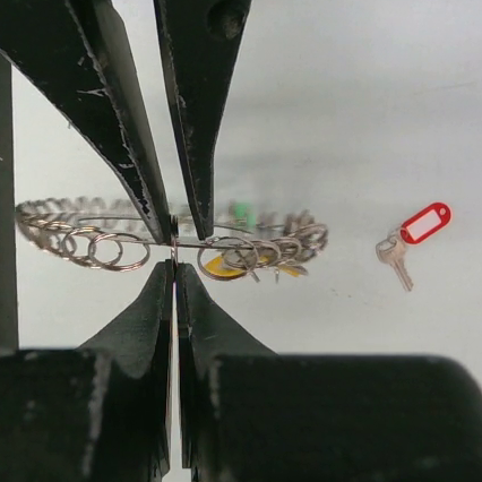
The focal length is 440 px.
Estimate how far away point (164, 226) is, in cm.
14.8
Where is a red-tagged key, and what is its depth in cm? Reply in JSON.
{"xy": [435, 216], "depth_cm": 38.9}
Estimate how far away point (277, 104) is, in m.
0.381
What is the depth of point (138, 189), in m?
0.128
